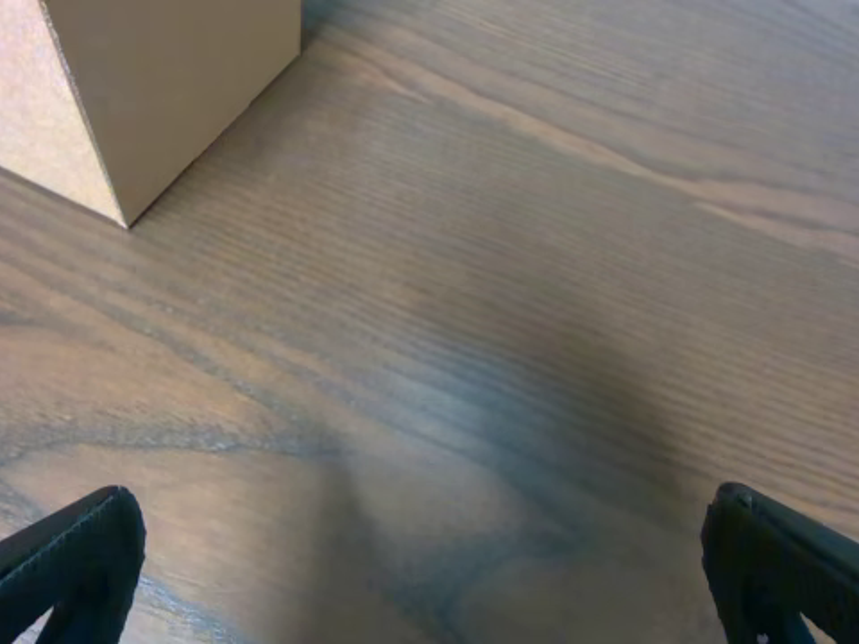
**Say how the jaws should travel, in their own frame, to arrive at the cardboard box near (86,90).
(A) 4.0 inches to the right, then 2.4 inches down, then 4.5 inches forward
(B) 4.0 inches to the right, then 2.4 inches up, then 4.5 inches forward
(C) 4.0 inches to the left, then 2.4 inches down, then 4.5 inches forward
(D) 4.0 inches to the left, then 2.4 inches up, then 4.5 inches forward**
(D) 4.0 inches to the left, then 2.4 inches up, then 4.5 inches forward

